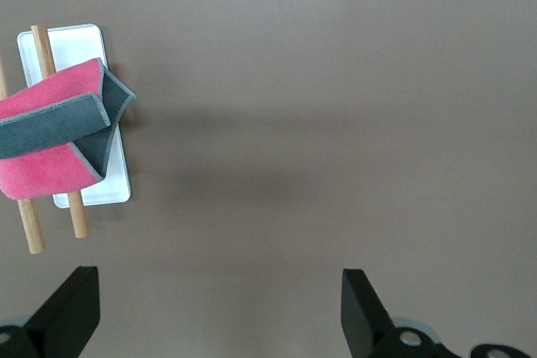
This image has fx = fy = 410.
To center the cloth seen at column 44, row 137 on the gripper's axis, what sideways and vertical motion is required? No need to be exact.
left 199 millimetres and up 22 millimetres

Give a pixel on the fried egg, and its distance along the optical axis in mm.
fried egg not visible

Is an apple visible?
nope

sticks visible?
yep

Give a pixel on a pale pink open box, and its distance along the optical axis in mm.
not in this picture

